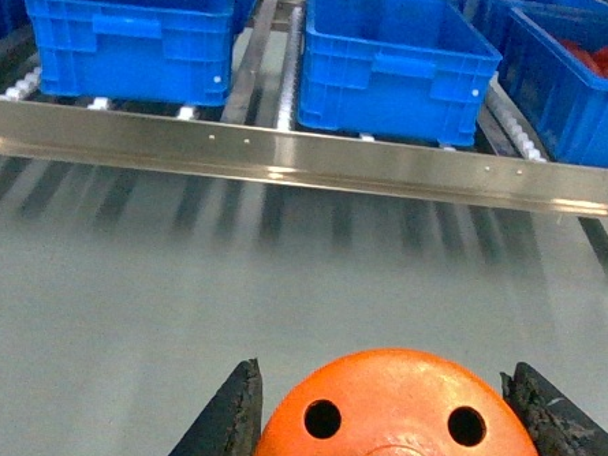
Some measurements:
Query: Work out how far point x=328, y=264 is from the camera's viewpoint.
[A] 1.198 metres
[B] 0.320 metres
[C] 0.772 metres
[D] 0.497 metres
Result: A
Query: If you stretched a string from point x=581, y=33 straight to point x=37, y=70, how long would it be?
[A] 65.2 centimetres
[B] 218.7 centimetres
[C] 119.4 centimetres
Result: C
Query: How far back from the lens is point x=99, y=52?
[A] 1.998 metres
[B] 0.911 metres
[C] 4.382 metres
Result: B
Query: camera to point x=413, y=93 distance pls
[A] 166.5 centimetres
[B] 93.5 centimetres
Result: B
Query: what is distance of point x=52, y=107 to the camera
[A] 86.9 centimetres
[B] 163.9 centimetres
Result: A
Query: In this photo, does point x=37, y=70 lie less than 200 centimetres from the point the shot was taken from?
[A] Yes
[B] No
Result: A
